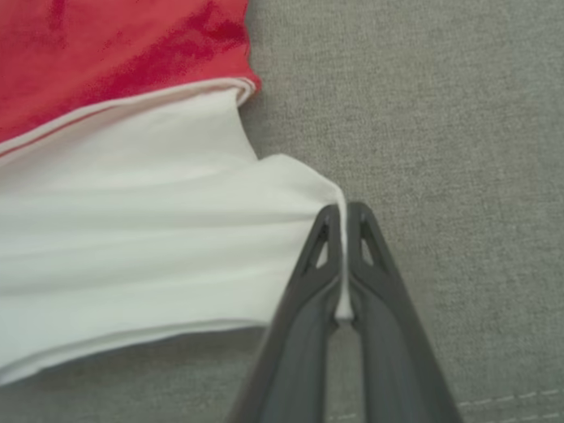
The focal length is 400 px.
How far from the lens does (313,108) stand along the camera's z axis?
0.147 meters

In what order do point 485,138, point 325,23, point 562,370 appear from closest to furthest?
1. point 562,370
2. point 485,138
3. point 325,23

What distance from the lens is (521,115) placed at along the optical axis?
13.2cm

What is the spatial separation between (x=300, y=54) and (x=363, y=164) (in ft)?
0.184

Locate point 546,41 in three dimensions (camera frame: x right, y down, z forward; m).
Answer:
(0.104, -0.067, 0.142)

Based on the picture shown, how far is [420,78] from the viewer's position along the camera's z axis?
0.144 m

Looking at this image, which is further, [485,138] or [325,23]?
[325,23]

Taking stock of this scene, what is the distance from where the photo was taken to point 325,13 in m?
0.165

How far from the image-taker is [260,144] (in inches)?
5.71

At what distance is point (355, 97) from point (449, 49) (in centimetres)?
4.4

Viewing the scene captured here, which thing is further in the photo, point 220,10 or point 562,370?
point 220,10

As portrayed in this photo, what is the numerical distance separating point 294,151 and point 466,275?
0.230ft

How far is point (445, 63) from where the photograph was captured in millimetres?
145

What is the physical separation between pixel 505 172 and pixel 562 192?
19 mm

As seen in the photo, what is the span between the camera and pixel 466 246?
12.1cm

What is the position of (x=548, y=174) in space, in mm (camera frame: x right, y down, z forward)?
(89, -12, 124)

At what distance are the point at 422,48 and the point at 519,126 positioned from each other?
0.049m

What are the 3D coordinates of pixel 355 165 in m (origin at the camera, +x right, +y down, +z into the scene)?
(0.026, -0.016, 0.136)

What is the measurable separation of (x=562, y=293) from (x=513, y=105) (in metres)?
0.067

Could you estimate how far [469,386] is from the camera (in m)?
0.110

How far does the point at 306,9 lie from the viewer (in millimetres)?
168

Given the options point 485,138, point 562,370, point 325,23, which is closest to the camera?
point 562,370

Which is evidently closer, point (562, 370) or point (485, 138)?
point (562, 370)
